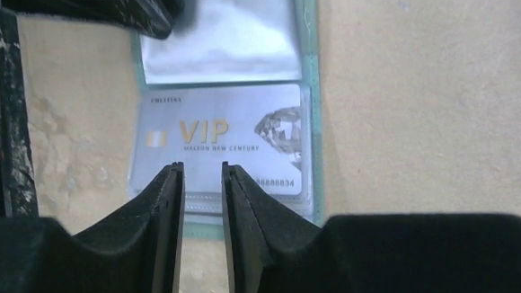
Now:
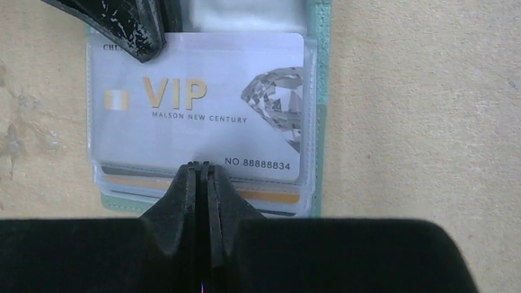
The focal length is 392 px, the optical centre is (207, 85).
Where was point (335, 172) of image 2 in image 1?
[333, 185]
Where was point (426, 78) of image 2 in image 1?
[395, 104]
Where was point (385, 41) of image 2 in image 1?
[360, 78]
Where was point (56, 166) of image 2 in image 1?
[105, 198]
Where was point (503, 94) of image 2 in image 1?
[456, 112]
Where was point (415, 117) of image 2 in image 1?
[391, 135]
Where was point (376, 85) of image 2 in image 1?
[357, 112]
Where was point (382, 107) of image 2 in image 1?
[364, 129]
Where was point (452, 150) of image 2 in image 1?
[424, 160]
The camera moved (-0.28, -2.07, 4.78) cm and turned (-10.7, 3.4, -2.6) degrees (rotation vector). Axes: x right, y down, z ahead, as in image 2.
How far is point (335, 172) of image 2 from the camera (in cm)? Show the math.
Match in image 1: (333, 185)
Lens distortion: small
With the camera's turn undone = (333, 185) rotated by (10.7, -3.4, 2.6) degrees = (302, 114)
Parallax in y = 114 - 172 = -58 px
Pixels from centre = 114 - 85 = 29 px
Depth = (focal length · move down - pixels from centre · move ahead) / parallax = (392 · (-2.07) - 29 · 4.78) / (-58) = (-811.44 - 138.62) / (-58) = -950.06 / (-58) = 16.4 cm
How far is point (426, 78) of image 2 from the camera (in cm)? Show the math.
Match in image 1: (395, 104)
Lens distortion: small
With the camera's turn undone = (395, 104) rotated by (10.7, -3.4, 2.6) degrees = (369, 39)
Parallax in x = 369 - 426 = -57 px
Pixels from centre = 369 - 207 = 162 px
Depth = (focal length · move right - pixels from centre · move ahead) / parallax = (392 · (-0.28) - 162 · 4.78) / (-57) = (-109.76 - 774.36) / (-57) = -884.12 / (-57) = 15.5 cm
